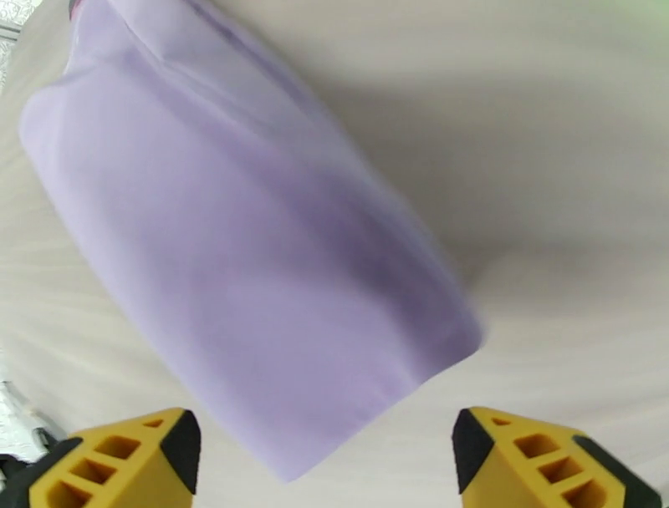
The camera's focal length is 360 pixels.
Operator: For the lavender garment @ [251, 242], what's the left/right correction for the gripper, in centimetres? Use signs: + is left.
Robot: 4.6
Operator: How much should the hand move up or down, in its own frame, to line up with the lavender garment @ [251, 242], in centimetres? Use signs: + is up.
Robot: 0.7
Operator: depth of the lavender garment @ [251, 242]
Give it in centimetres.
Robot: 18.7
